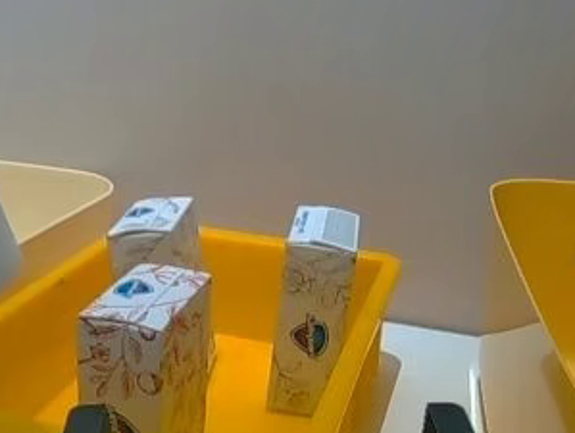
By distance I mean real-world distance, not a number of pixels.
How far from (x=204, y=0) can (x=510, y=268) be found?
11.14 inches

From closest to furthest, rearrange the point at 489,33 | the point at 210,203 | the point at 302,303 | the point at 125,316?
the point at 125,316 < the point at 302,303 < the point at 489,33 < the point at 210,203

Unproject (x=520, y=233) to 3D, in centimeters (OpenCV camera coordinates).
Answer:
(13.6, 1.1, 45.8)

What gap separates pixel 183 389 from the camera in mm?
311

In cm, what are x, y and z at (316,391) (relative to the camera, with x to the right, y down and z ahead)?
(1.5, 9.2, 39.5)

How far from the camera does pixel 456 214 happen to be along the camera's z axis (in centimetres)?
50.5

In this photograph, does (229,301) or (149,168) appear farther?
(149,168)

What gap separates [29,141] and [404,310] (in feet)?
1.028

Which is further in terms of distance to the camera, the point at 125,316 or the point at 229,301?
the point at 229,301

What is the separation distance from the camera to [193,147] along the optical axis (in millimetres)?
543

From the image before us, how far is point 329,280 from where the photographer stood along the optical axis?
0.375m

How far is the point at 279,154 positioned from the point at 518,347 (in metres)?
0.249

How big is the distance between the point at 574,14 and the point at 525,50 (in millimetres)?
31

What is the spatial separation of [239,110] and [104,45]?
0.110m

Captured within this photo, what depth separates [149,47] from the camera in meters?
0.530

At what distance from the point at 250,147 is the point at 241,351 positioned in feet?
0.476

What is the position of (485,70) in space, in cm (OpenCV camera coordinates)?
(11.8, -8.7, 47.5)

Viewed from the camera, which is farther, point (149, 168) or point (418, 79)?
point (149, 168)

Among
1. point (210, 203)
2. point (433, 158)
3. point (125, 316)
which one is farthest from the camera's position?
point (210, 203)

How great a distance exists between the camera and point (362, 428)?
1.333 ft

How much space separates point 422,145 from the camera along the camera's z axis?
0.497m

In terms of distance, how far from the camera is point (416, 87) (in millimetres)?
488

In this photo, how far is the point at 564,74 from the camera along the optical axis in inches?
18.25
